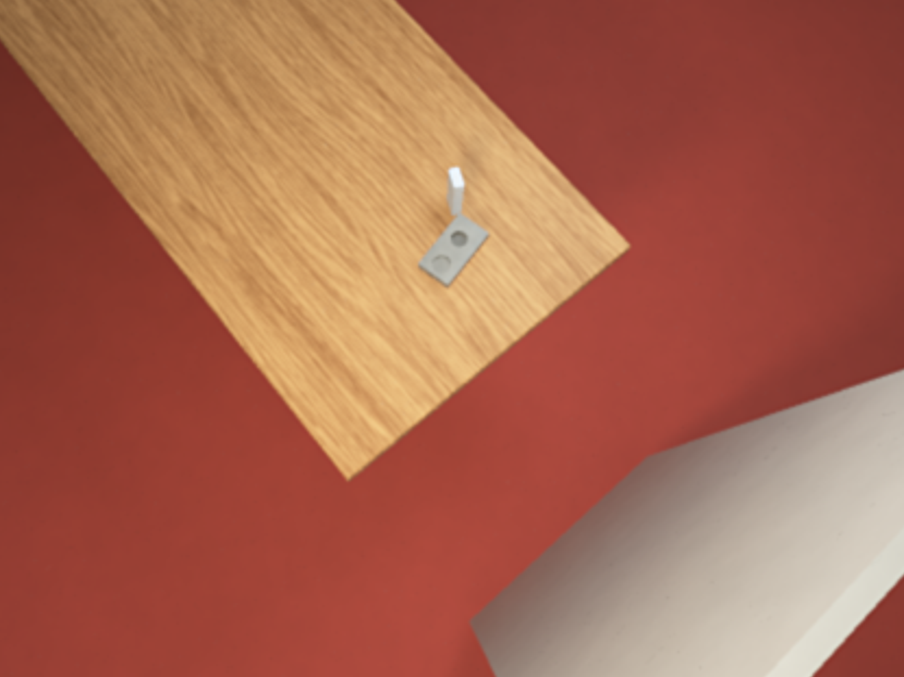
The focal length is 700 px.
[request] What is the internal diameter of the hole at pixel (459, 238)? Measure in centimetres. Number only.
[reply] 2.7
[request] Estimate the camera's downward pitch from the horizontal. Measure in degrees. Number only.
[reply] 74
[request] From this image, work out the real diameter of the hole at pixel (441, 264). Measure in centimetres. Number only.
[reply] 2.9
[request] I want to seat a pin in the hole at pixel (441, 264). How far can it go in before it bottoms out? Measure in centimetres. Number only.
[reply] 0.7
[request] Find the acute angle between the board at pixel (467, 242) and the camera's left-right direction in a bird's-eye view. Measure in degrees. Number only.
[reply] 53
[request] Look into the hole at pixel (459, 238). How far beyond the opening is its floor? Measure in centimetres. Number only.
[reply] 1.5
